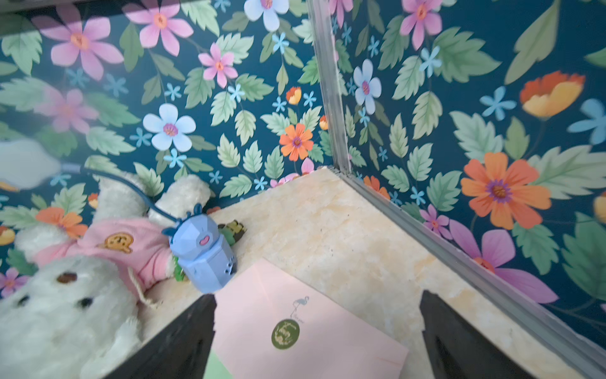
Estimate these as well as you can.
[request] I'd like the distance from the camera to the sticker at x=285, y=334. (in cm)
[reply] Close to 23.0 centimetres.
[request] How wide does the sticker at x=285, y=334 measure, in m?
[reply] 0.028 metres, roughly.
